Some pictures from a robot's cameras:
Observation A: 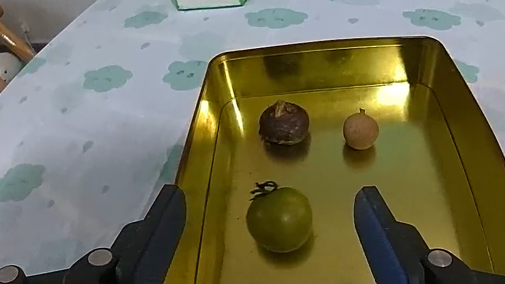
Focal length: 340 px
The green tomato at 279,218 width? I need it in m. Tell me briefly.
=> Width-wise, the green tomato at 279,218 comes in at 0.036 m.
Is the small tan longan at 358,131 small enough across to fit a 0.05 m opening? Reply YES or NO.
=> YES.
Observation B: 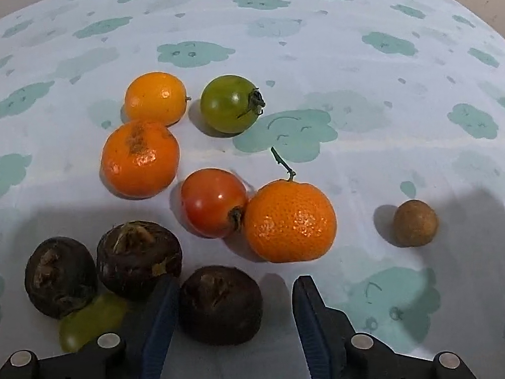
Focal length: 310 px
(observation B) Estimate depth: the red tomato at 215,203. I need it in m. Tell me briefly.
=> The red tomato at 215,203 sits 0.131 m from the camera.
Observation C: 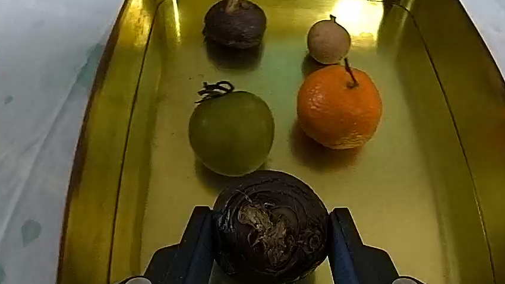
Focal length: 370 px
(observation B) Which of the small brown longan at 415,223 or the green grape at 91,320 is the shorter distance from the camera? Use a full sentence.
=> Of the two, the small brown longan at 415,223 and the green grape at 91,320, the one nearest the camera is the green grape.
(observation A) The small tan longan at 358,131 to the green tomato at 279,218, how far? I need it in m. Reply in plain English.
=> Straight-line distance, the small tan longan at 358,131 to the green tomato at 279,218: 0.083 m.
